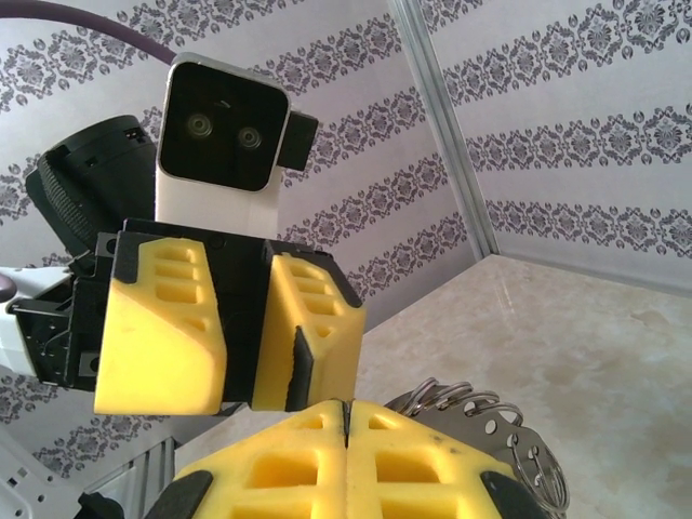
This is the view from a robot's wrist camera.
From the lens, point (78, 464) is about 70.8 centimeters away.
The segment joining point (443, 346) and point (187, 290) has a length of 59.6 centimeters.
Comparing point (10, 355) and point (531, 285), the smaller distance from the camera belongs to point (10, 355).
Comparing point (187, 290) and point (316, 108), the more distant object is point (316, 108).
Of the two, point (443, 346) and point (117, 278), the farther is point (443, 346).
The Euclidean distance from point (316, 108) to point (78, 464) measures 73.2 centimeters.
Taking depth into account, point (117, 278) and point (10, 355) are 21.3 centimeters apart.
